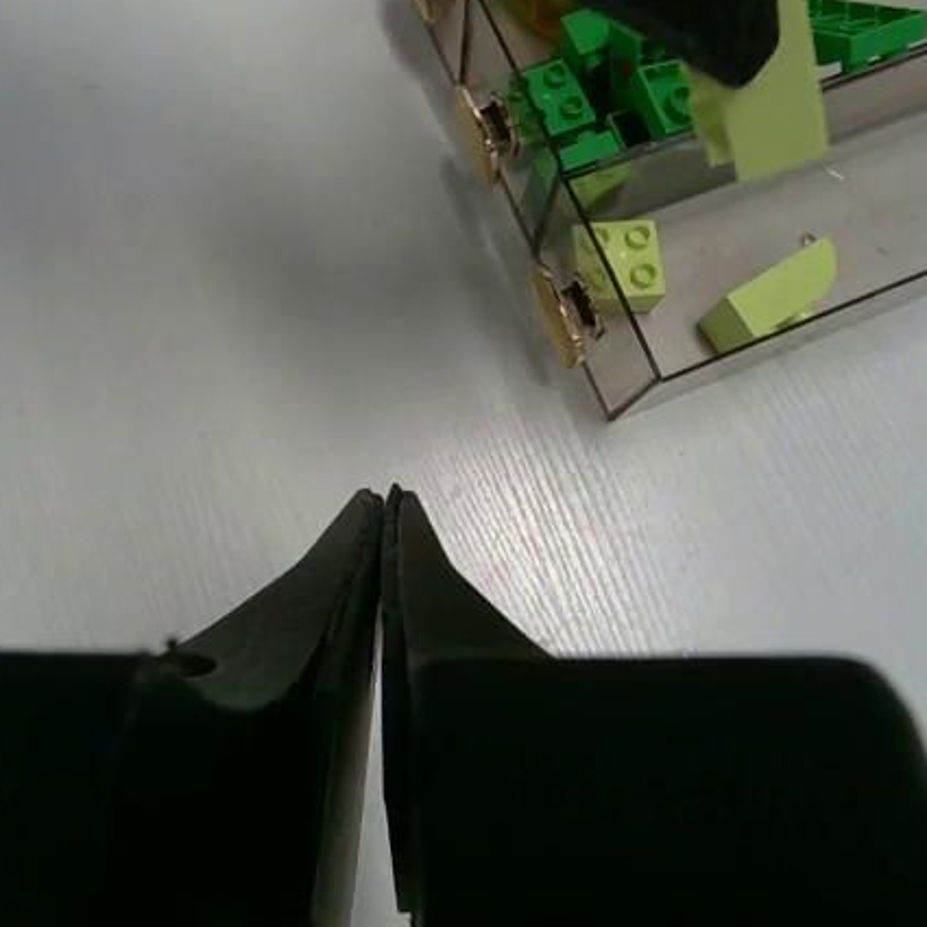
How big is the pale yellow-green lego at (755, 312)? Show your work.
Actual size ≈ 5.3 cm
Opposite edges: (710, 340), (836, 263)
Size in the image = √((836 - 710)² + (340 - 263)²) = 148 px
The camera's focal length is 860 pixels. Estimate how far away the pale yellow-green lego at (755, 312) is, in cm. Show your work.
Distance = focal length × actual size / size in the image = 860 × 5.3 / 148 = 30.8 cm
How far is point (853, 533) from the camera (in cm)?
32.9
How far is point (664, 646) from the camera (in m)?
0.32
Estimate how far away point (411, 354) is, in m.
0.34
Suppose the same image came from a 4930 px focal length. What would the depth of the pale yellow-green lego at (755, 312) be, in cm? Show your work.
Distance = focal length × actual size / size in the image = 4930 × 5.3 / 148 = 176.5 cm
